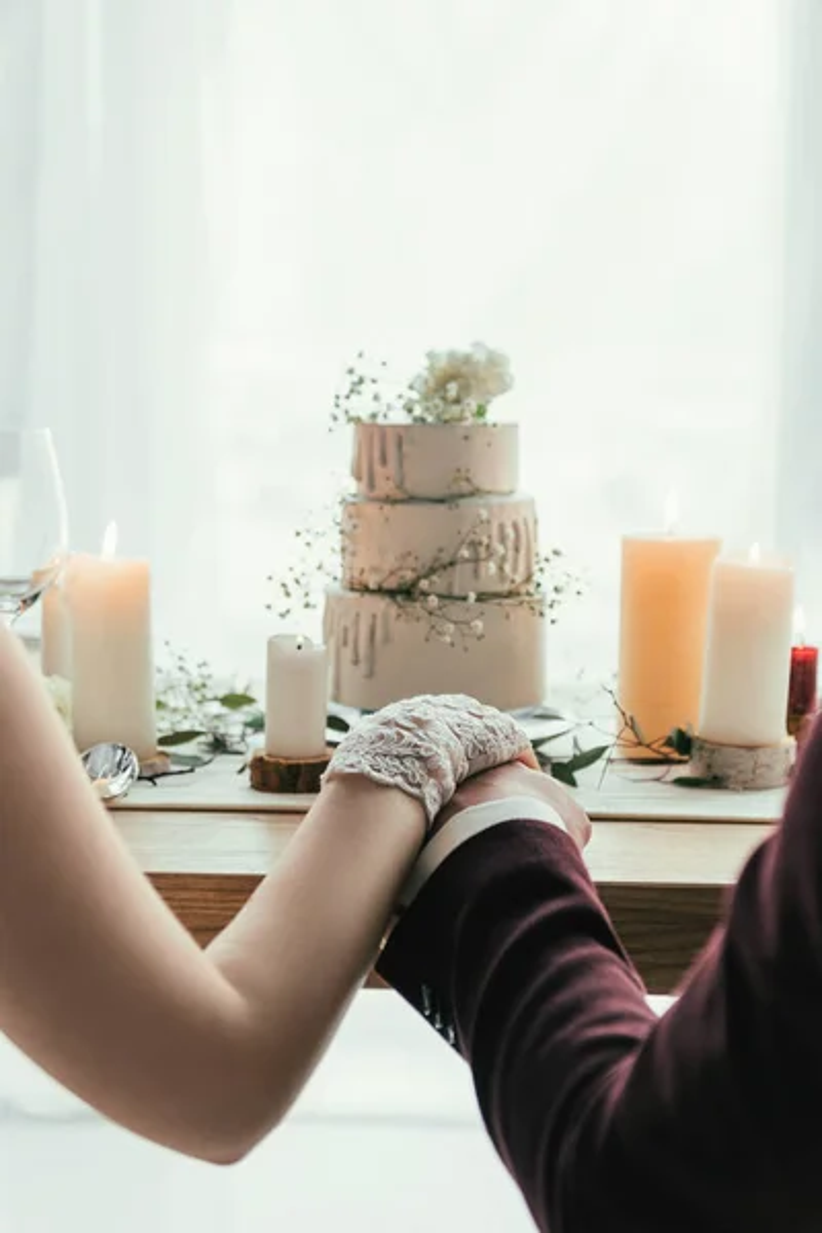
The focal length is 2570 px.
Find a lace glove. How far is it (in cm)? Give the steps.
Pixel: (428, 746)
Opposite edges: (331, 759), (525, 734)
Span in pixels = √((525 − 331)² + (759 − 734)²) = 196 px
Physical span ≈ 13.4 cm
Distance = focal length × physical span ÷ span in pixels = 2570 × 13.4 ÷ 196 = 175.7 cm
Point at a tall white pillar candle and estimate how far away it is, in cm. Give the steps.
Pixel: (111, 652)
Opposite edges: (109, 529), (120, 742)
Span in pixels = √((120 − 109)² + (742 − 529)²) = 213 px
Physical span ≈ 19.9 cm
Distance = focal length × physical span ÷ span in pixels = 2570 × 19.9 ÷ 213 = 240.1 cm
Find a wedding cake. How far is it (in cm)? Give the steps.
Pixel: (440, 551)
Opposite edges: (432, 691), (449, 354)
Span in pixels = √((449 − 432)² + (691 − 354)²) = 337 px
Physical span ≈ 32.6 cm
Distance = focal length × physical span ÷ span in pixels = 2570 × 32.6 ÷ 337 = 248.6 cm
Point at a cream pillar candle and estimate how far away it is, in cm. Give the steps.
Pixel: (662, 629)
Opposite edges: (652, 755), (673, 500)
Span in pixels = √((673 − 652)² + (755 − 500)²) = 256 px
Physical span ≈ 24.6 cm
Distance = focal length × physical span ÷ span in pixels = 2570 × 24.6 ÷ 256 = 247.0 cm
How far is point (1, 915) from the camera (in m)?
1.533
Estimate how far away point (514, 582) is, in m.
2.489
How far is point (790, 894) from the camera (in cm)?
143.4
